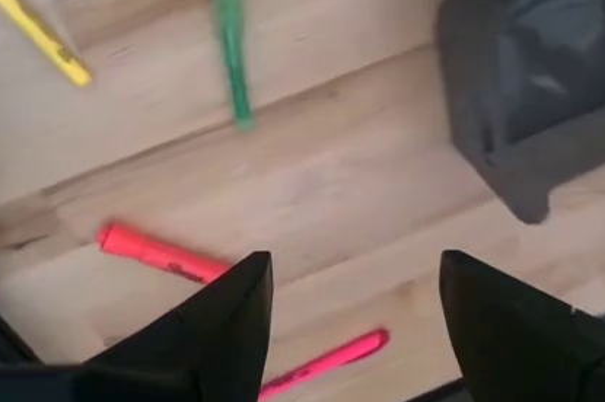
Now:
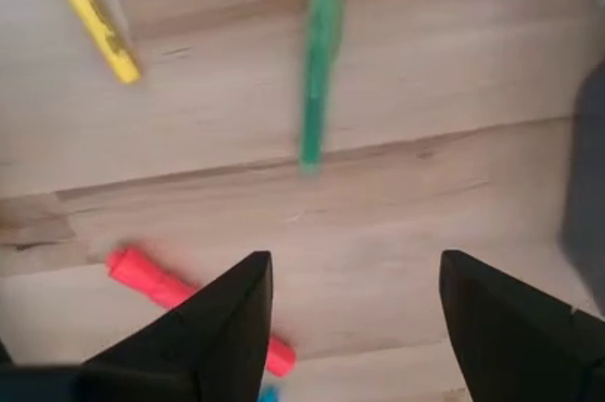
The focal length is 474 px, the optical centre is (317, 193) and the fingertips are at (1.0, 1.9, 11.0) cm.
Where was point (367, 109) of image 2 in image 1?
[279, 68]
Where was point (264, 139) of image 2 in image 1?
[203, 108]
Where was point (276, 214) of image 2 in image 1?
[225, 169]
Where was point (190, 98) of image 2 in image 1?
[136, 87]
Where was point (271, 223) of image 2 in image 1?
[223, 177]
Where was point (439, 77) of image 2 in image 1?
[328, 31]
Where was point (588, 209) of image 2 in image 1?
[462, 110]
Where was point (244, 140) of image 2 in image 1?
[187, 113]
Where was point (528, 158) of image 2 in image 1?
[411, 80]
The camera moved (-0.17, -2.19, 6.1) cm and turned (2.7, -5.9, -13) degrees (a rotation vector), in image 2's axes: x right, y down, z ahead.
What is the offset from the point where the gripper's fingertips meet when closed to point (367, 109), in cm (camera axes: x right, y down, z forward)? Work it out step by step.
Same point in image 1: (279, 68)
Lens distortion: small, but the point shifts too little to triangulate reliably
Estimated depth ≈ 22.7 cm
Right of the camera = (x - centre x) * depth / focal length = (367 - 317) * 22.7 / 474 = 2.4 cm
Down from the camera = (y - centre y) * depth / focal length = (109 - 193) * 22.7 / 474 = -4.0 cm
Offset = (right, down, depth) - fingertips = (2.4, -4.0, 22.7) - (1.0, 1.9, 11.0) = (1.4, -5.9, 11.7) cm
Is that point where the fingertips would close? no
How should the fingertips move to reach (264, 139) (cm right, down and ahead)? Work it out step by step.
Same point in image 1: (203, 108)
Lens distortion: small
With the camera's turn undone = (203, 108) rotated by (-2.7, 5.9, 13) degrees = (273, 115)
Shift in y = 115 - 139 = -24 px
Pixels from centre = 115 - 193 = -78 px
Depth = (focal length * move down - pixels from centre * move ahead) / shift = (474 * (-2.19) - (-78) * 6.1) / (-24) = (-1038.06 - (-475.8)) / (-24) = -562.26 / (-24) = 23.4 cm
Right of the camera = (x - centre x) * depth / focal length = (264 - 317) * 23.4 / 474 = -2.6 cm
Down from the camera = (y - centre y) * depth / focal length = (139 - 193) * 23.4 / 474 = -2.7 cm
Offset = (right, down, depth) - fingertips = (-2.6, -2.7, 23.4) - (1.0, 1.9, 11.0) = (-3.6, -4.6, 12.4) cm
Is that point where the fingertips would close? no
